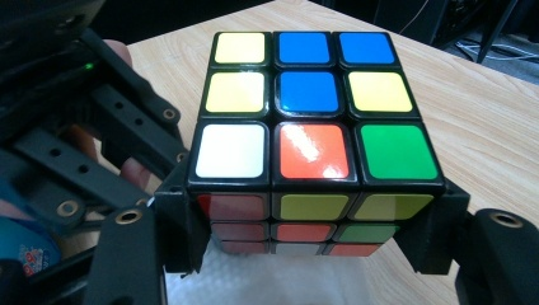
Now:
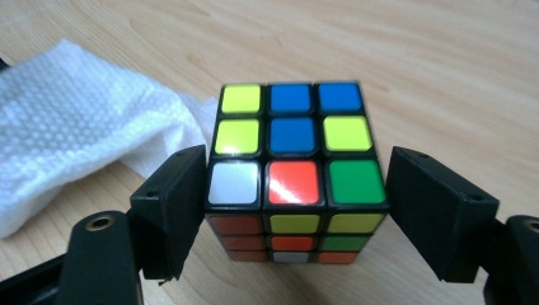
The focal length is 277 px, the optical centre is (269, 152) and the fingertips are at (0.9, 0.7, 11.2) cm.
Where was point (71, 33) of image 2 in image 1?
[182, 84]
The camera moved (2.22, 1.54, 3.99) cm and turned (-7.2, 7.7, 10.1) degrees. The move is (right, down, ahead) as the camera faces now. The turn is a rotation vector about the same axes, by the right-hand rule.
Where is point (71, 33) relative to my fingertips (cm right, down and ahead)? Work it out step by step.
Same point in image 1: (182, 84)
Lens distortion: small
Without the rotation = (182, 84) rotated by (7.2, -7.7, -10.1) degrees = (120, 62)
Disparity in x = 120 - 71 = 49 px
Pixels from centre = 120 - 269 = -149 px
Depth = (focal length × move right - pixels from centre × move ahead) / disparity = (277 × 2.22 - (-149) × 3.99) / 49 = (614.94 - (-594.51)) / 49 = 1209.45 / 49 = 24.7 cm
Right of the camera ≈ -17.8 cm
Down from the camera ≈ -10.7 cm
From the fingertips = (right, down, depth) - fingertips = (-17.8, -10.7, 24.7) - (0.9, 0.7, 11.2) = (-18.7, -11.4, 13.5) cm
Would the fingertips close on that exact spot? no
